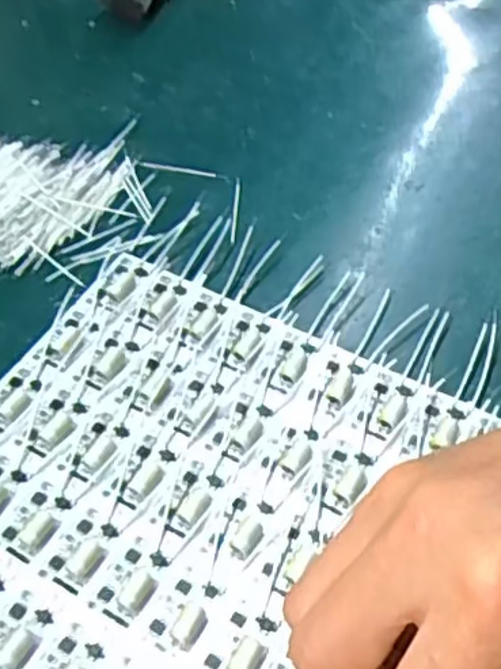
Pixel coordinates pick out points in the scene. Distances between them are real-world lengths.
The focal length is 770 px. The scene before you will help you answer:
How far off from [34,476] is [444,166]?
240 millimetres

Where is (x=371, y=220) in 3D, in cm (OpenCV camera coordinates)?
(5.8, -5.4, 36.6)

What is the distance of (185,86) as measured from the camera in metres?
0.441

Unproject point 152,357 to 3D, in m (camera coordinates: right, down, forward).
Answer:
(-0.041, 0.010, 0.332)

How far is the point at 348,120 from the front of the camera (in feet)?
1.353

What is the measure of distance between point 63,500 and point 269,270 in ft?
0.436

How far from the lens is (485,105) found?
0.405m

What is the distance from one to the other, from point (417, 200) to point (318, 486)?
0.158 metres

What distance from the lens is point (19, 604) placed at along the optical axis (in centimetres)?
27.3

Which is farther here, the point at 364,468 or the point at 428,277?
the point at 428,277

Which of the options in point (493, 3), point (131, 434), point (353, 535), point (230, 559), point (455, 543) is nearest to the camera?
point (455, 543)

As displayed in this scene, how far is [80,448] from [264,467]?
7.2cm

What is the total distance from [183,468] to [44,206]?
157 millimetres

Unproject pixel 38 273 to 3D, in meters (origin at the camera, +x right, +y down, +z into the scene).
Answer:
(-0.097, -0.028, 0.366)

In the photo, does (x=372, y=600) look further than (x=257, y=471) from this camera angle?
No

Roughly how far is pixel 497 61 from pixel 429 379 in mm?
216

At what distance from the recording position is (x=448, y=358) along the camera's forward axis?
1.029 ft

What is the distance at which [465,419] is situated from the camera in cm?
29.6

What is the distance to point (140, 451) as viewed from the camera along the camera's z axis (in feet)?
0.999

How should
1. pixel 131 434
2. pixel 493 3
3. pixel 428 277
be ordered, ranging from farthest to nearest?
1. pixel 493 3
2. pixel 428 277
3. pixel 131 434

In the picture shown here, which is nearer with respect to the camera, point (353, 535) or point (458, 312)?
point (353, 535)

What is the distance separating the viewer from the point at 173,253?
36.6 centimetres

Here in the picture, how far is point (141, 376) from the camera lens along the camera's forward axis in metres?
0.327
